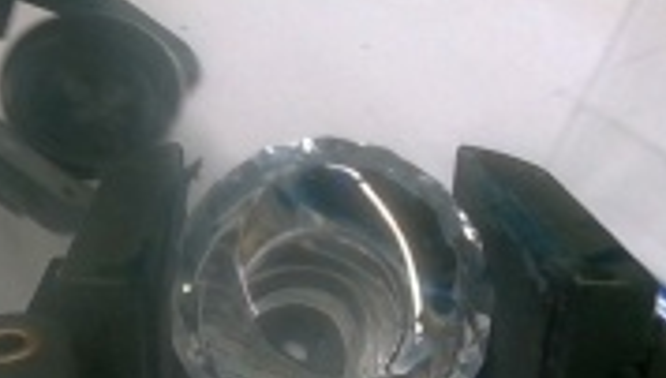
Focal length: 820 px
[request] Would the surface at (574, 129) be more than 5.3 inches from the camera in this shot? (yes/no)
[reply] yes
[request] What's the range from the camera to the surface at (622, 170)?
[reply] about 11.2 inches
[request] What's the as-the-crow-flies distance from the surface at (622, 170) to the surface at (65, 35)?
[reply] about 7.4 inches
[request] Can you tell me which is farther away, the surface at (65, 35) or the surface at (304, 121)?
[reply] the surface at (304, 121)
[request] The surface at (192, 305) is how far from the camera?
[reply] about 3.3 inches
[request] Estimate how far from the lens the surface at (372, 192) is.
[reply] about 3.4 inches
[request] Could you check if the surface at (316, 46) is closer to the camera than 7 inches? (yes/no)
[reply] no
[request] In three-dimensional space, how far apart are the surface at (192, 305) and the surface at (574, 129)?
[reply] about 9.3 inches
